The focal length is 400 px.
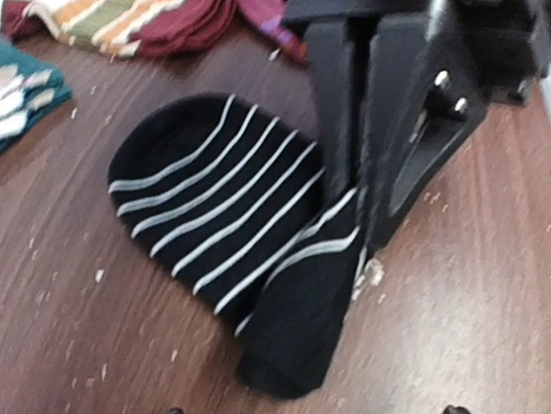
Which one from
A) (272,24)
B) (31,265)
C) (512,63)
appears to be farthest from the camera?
(272,24)

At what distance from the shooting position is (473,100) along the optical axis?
0.135m

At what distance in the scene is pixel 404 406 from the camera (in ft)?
0.379

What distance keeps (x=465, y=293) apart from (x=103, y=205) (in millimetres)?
157

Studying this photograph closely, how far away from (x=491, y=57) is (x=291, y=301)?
108mm

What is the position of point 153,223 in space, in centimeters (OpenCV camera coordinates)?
(-4.9, 0.6, 15.4)

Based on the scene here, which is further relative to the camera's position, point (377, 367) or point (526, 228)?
point (526, 228)

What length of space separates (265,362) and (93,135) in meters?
0.153

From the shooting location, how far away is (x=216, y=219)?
0.508 feet

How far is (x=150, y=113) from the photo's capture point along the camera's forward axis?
0.201m

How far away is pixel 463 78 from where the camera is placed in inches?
4.89

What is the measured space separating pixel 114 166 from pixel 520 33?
0.550 ft

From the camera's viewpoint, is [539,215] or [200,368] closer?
[200,368]

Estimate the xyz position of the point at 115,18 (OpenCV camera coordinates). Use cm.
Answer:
(-11.9, -13.8, 25.4)

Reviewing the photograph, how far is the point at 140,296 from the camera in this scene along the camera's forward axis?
0.140 meters

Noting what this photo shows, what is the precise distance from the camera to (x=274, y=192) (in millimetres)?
160

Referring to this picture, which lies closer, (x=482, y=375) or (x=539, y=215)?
(x=482, y=375)

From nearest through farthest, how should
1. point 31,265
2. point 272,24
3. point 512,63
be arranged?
point 512,63
point 31,265
point 272,24

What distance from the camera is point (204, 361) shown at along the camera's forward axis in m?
0.126

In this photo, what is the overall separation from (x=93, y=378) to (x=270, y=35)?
21.5 cm

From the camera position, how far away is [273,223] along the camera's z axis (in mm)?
152

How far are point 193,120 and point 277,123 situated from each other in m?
0.040

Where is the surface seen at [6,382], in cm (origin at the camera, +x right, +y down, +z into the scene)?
(-10.4, 6.4, 11.7)
